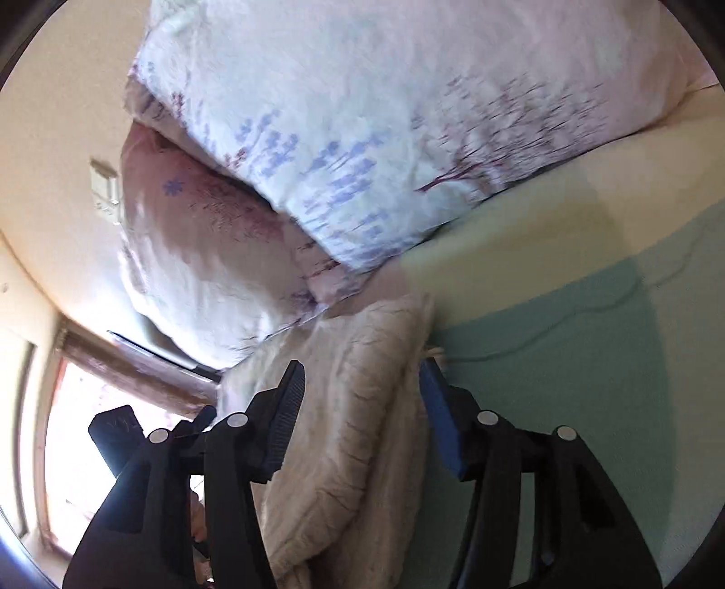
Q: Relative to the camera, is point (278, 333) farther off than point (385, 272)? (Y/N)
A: Y
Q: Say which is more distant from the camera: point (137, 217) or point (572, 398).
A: For point (137, 217) versus point (572, 398), the deeper object is point (137, 217).
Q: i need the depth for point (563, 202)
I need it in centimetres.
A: Looking through the camera, point (563, 202) is about 13.0 centimetres away.
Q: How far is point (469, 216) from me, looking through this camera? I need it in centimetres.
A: From the look of it, point (469, 216) is 19.5 centimetres from the camera.
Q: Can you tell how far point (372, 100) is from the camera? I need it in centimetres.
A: Point (372, 100) appears at a camera distance of 12.2 centimetres.
